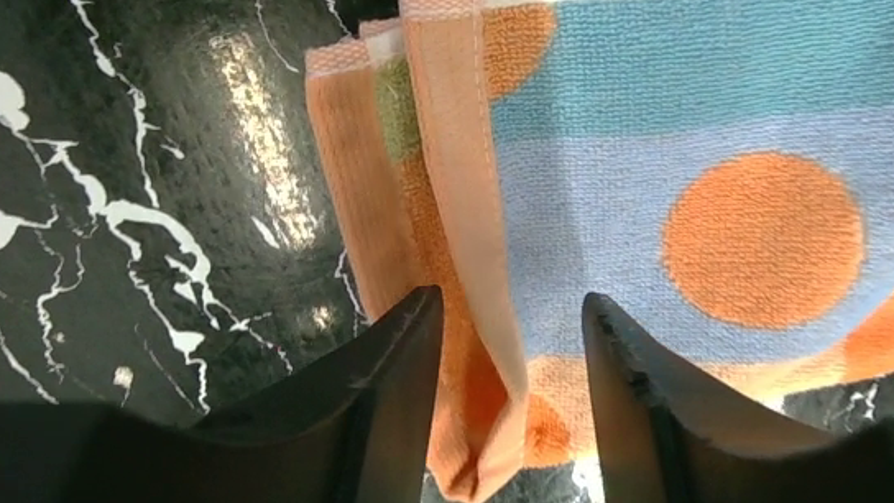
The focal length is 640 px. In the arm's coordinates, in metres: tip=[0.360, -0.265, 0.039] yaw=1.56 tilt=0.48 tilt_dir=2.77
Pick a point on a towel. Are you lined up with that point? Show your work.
Towel: at (783, 153)
Where the gripper would land: (505, 290)
Offset right in the image ≈ 0.067 m
Offset up in the image ≈ 0.034 m
Image right, in the arm's axes = (cos(yaw), sin(yaw)) = (cos(1.56), sin(1.56)) = (0.011, 1.000)
Image up, in the arm's axes = (-sin(yaw), cos(yaw)) = (-1.000, 0.011)
Move = offset right · image right + offset up · image up = 0.067 · (0.011, 1.000) + 0.034 · (-1.000, 0.011) = (-0.033, 0.067) m
New position = tip + move = (0.360, -0.265) + (-0.033, 0.067) = (0.327, -0.198) m
Distance to move = √((-0.033)² + 0.067²) = 0.075 m
Lined up (within 0.02 m)? 0.075 ≥ 0.02, so no
